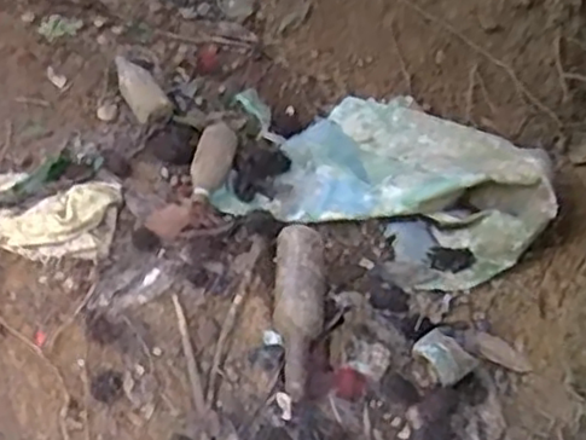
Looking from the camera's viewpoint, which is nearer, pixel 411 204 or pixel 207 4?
pixel 411 204

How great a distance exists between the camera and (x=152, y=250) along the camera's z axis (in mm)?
1413

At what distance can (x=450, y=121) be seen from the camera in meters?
1.603

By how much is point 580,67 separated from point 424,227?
17.93 inches

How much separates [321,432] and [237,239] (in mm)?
382

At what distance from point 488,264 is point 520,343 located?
15.7 centimetres

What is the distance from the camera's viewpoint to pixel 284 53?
175.2 centimetres

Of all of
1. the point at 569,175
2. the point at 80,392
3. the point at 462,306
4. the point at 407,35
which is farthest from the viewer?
the point at 407,35

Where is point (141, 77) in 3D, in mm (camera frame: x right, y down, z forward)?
(-302, -284, 1614)

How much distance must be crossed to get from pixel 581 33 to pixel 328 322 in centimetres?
76.7

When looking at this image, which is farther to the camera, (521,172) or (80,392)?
(521,172)

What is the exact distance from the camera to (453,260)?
4.760 ft

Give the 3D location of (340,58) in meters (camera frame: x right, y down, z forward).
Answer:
(0.101, -0.348, 1.756)

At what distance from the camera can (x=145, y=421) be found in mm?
1231

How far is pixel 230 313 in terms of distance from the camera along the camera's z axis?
1338 millimetres

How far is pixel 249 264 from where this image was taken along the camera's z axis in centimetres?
141.4

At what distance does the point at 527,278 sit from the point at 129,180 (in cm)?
73.2

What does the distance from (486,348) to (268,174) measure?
1.665ft

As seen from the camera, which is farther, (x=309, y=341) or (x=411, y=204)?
(x=411, y=204)

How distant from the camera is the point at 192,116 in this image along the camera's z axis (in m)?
1.591

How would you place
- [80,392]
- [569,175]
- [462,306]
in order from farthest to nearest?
[569,175] → [462,306] → [80,392]

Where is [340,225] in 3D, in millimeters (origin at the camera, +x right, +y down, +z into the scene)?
(86, 10, 1488)

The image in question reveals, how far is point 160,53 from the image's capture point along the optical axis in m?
1.720
